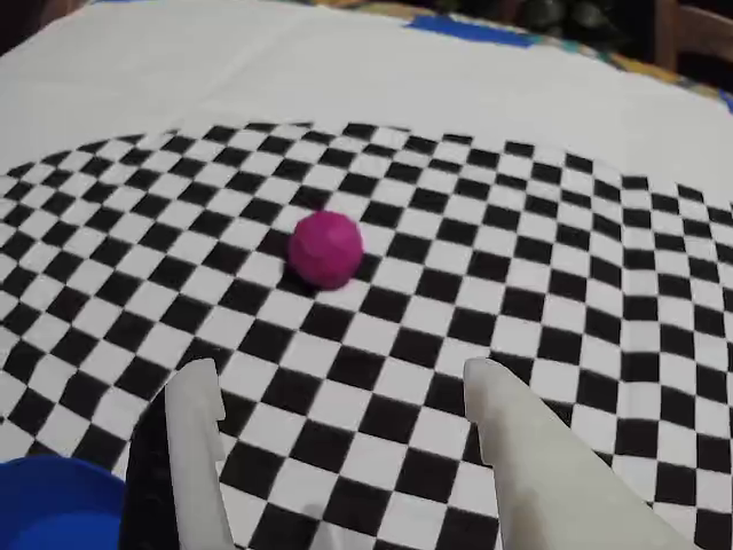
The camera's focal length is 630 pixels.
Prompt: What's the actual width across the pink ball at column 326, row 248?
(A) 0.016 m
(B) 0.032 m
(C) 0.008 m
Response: B

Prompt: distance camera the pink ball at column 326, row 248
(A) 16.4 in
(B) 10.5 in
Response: B

